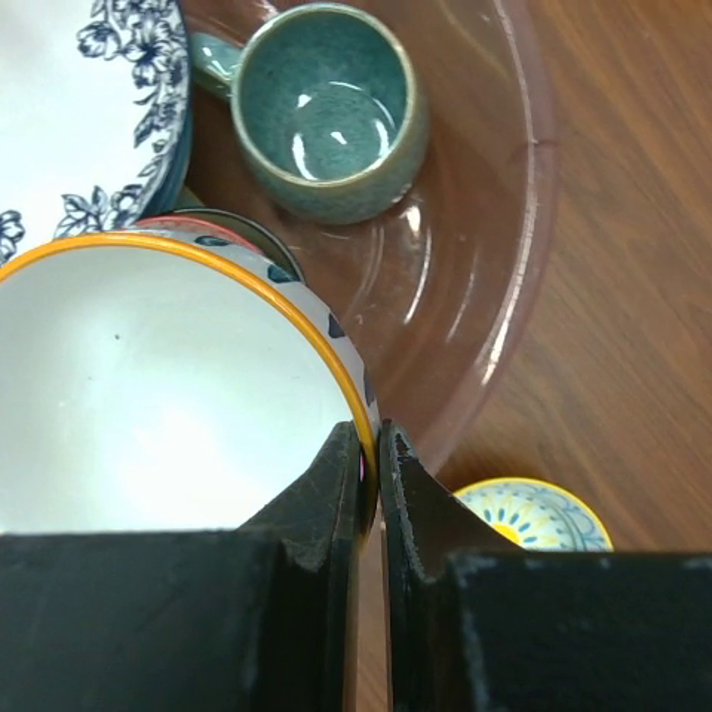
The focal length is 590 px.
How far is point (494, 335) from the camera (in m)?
0.222
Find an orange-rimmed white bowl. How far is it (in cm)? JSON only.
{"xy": [138, 381], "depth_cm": 17.6}
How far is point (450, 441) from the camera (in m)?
0.227
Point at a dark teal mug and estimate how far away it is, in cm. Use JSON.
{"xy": [324, 92], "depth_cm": 35.9}
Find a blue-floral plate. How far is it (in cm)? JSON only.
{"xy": [36, 122], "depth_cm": 31.5}
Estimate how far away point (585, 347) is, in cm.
37.8
